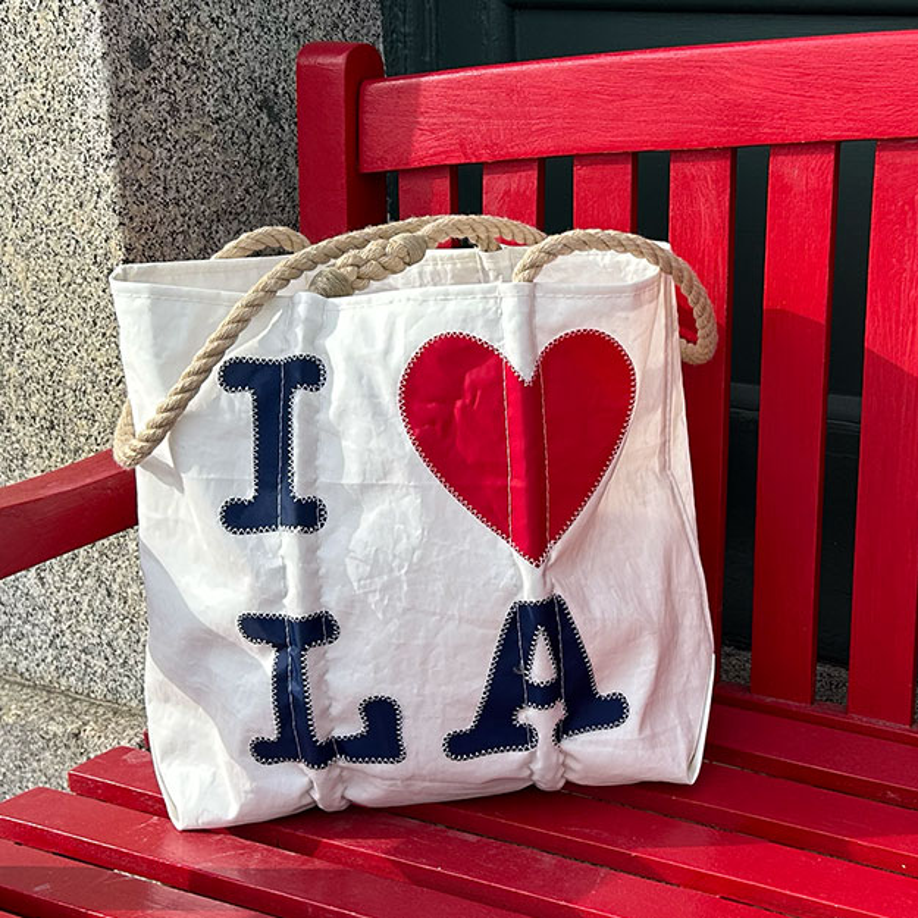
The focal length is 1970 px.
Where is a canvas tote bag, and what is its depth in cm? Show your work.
Location: (416, 517)
Edge pixels: (244, 821), (575, 231)
Size in the image = sqrt((575 - 244)**2 + (821 - 231)**2) = 677 px
True size ~ 45.8 cm
Distance from the camera = focal length * true size / size in the image = 1970 * 45.8 / 677 = 133.3 cm
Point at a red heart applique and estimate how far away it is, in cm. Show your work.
Location: (520, 429)
Edge pixels: (403, 414), (620, 441)
Size in the image = sqrt((620 - 403)**2 + (441 - 414)**2) = 219 px
True size ~ 14.7 cm
Distance from the camera = focal length * true size / size in the image = 1970 * 14.7 / 219 = 132.2 cm
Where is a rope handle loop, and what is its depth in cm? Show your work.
Location: (251, 307)
Edge pixels: (113, 442), (513, 222)
Size in the image = sqrt((513 - 113)**2 + (442 - 222)**2) = 457 px
True size ~ 30.2 cm
Distance from the camera = focal length * true size / size in the image = 1970 * 30.2 / 457 = 130.2 cm
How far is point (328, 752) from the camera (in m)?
1.347
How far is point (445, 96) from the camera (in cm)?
158.5
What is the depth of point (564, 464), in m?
1.337
